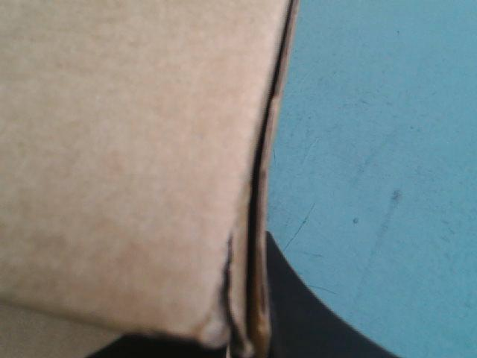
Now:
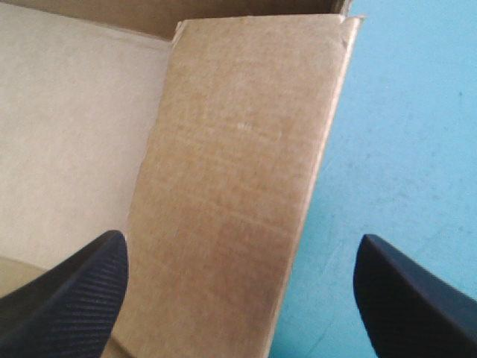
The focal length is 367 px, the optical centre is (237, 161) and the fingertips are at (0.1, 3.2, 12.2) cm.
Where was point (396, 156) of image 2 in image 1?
[356, 72]
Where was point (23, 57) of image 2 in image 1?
out of view
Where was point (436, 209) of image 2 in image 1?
[390, 113]
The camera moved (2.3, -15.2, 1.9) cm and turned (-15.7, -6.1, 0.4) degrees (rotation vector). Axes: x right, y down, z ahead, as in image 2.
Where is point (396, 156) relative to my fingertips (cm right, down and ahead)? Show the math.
In image 1: (356, 72)
Lens distortion: small
With the camera's turn undone = (356, 72) rotated by (15.7, 6.1, -0.4) degrees = (417, -54)
Shift in y = -54 - 156 = -210 px
Pixels from centre = -54 - 161 = -215 px
Depth = (focal length · move down - pixels from centre · move ahead) / shift = (367 · (-15.2) - (-215) · 1.9) / (-210) = (-5578.4 - (-408.5)) / (-210) = -5169.9 / (-210) = 24.6 cm
Right of the camera = (x - centre x) · depth / focal length = (396 - 237) · 24.6 / 367 = 10.7 cm
Down from the camera = (y - centre y) · depth / focal length = (156 - 161) · 24.6 / 367 = -0.3 cm
Offset = (right, down, depth) - fingertips = (10.7, -0.3, 24.6) - (0.1, 3.2, 12.2) = (10.6, -3.5, 12.4) cm
Between the fingers? no
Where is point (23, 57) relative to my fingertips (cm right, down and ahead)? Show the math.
In image 1: out of view, so can't triangulate
Depth by eye ≈ 26.3 cm
Right of the camera = (x - centre x) · depth / focal length = (23 - 237) · 26.3 / 367 = -15.3 cm
Down from the camera = (y - centre y) · depth / focal length = (57 - 161) · 26.3 / 367 = -7.5 cm
Offset = (right, down, depth) - fingertips = (-15.3, -7.5, 26.3) - (0.1, 3.2, 12.2) = (-15.4, -10.7, 14.1) cm
Between the fingers? no
